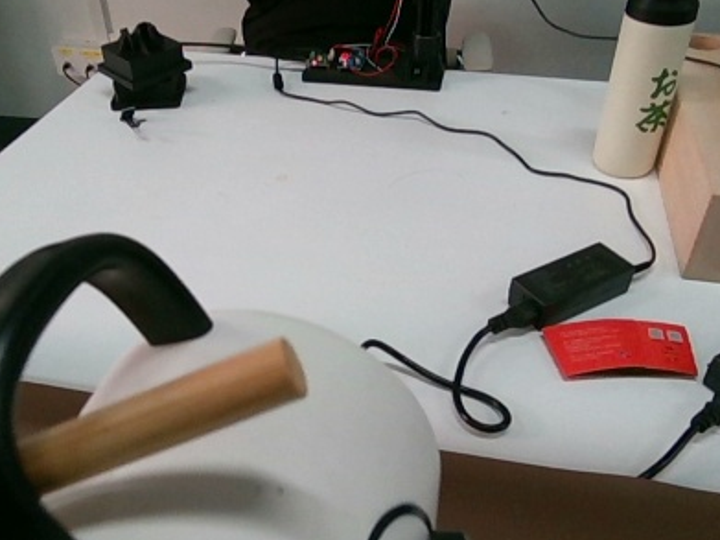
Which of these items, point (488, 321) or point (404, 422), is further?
point (488, 321)

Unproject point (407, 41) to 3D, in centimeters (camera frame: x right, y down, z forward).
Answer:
(6.6, -31.8, 100.8)

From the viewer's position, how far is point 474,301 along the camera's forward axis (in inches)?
25.28

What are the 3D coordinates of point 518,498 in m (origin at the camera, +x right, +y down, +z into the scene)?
(0.105, 0.152, 0.472)

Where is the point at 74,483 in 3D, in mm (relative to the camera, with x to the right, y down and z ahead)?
(-43, 32, 104)

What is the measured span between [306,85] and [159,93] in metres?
0.203

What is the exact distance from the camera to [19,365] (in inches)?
3.77

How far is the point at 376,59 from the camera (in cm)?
101.8

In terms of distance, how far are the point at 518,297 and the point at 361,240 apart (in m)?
0.173

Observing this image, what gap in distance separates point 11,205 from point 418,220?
1.441 feet

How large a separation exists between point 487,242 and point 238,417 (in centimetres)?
62.6

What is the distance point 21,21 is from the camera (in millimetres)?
2017

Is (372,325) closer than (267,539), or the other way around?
(267,539)

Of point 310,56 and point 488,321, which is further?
point 310,56

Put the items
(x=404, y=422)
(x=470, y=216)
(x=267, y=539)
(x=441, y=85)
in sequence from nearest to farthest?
(x=267, y=539)
(x=404, y=422)
(x=470, y=216)
(x=441, y=85)

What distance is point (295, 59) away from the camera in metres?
1.070

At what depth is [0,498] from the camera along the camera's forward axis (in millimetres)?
89

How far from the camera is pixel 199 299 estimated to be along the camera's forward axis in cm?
64.0

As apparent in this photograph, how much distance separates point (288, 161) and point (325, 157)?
0.044m

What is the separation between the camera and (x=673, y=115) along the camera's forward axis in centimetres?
77.4

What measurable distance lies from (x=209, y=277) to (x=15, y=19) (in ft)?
5.744

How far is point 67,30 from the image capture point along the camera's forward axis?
2.013m

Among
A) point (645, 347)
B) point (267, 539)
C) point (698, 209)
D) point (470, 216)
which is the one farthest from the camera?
point (470, 216)
